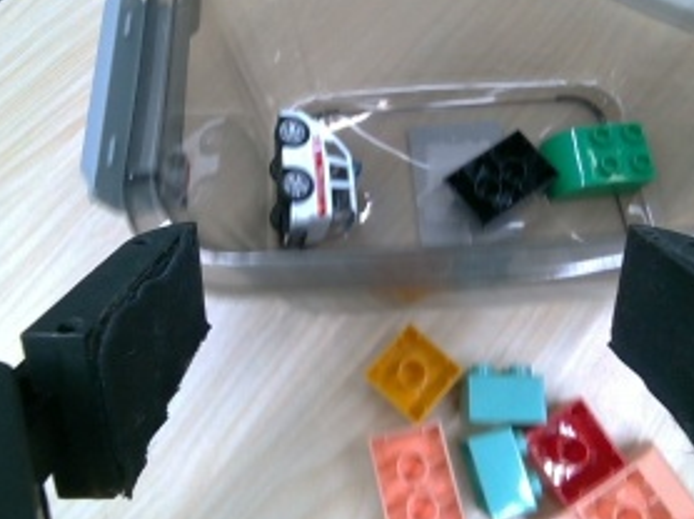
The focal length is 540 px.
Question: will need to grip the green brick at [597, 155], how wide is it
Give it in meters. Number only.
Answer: 0.05

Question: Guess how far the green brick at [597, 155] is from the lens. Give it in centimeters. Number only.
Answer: 27

